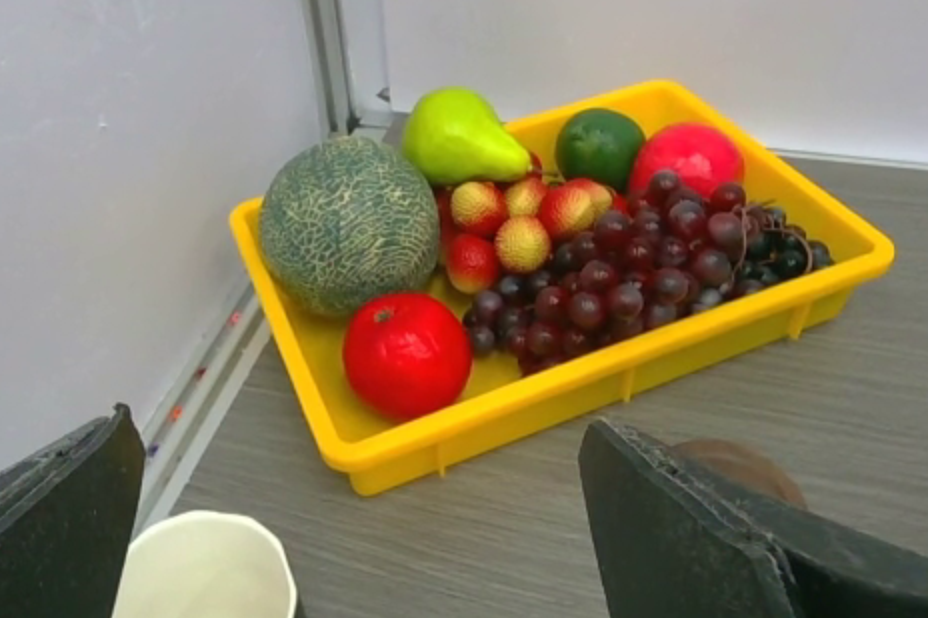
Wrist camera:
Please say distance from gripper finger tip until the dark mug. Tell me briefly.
approx 10.2 inches
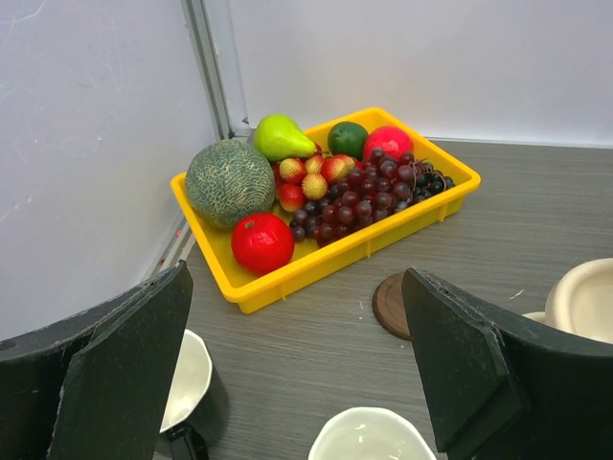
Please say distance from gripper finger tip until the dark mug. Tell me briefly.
approx 7.6 inches
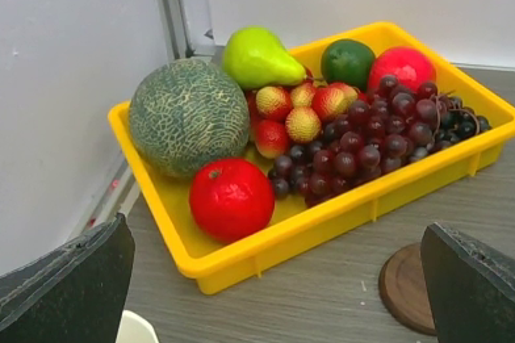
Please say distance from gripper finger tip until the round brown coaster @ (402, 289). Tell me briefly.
approx 12.2 inches
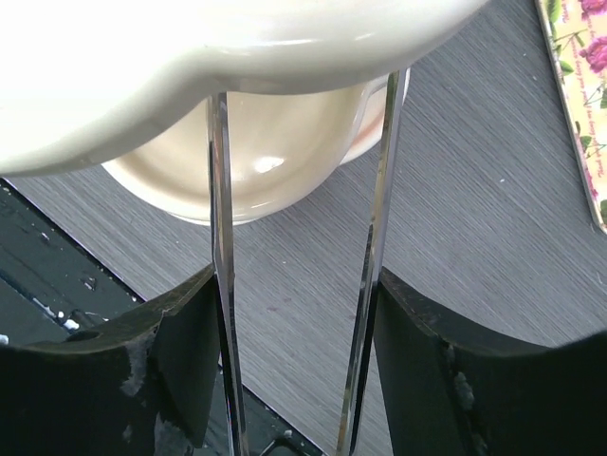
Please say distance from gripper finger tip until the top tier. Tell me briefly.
approx 3.9 inches
